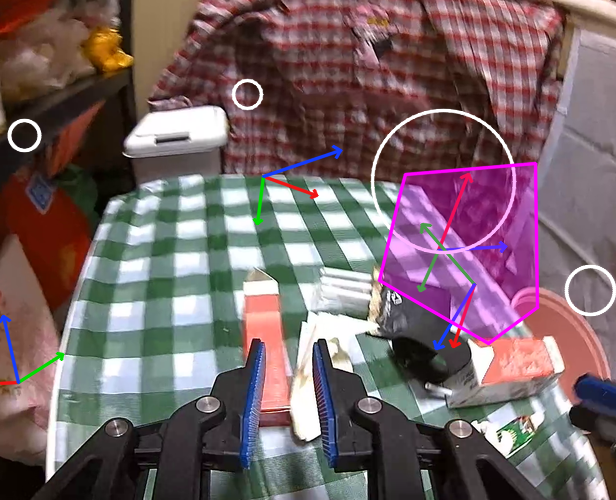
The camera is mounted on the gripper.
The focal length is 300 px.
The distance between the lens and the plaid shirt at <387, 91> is 57.9 centimetres.
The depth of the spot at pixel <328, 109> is 64.3 centimetres.
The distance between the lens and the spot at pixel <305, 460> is 15.8 centimetres.
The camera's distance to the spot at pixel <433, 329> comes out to 20.2 centimetres.
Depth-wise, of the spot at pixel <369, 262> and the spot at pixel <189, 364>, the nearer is the spot at pixel <189, 364>.
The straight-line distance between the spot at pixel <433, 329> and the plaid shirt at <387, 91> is 55.9 centimetres.
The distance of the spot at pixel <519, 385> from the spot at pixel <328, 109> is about 64.4 centimetres.
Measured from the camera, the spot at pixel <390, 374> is 21.8 centimetres away.
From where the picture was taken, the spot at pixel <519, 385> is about 18.0 centimetres away.
